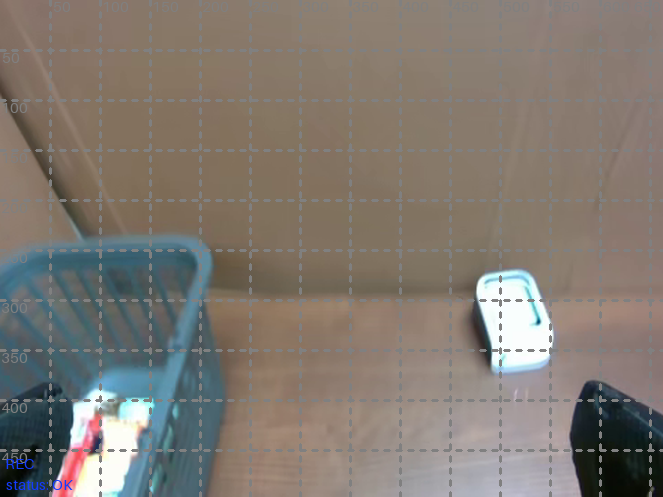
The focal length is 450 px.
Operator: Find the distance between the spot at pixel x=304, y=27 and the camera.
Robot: around 21.3 inches
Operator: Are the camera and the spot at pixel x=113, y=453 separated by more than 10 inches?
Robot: yes
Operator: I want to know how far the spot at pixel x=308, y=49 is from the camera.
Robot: around 22.0 inches
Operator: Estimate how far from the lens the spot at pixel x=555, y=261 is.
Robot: around 29.5 inches
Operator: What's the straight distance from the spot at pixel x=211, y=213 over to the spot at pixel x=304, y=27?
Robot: around 13.4 inches
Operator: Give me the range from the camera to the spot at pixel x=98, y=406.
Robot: around 25.8 inches
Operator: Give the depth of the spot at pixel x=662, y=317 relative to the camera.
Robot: around 30.2 inches
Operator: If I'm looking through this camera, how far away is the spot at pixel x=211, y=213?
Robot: around 29.5 inches
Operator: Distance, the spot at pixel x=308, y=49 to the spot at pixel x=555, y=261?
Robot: around 20.3 inches
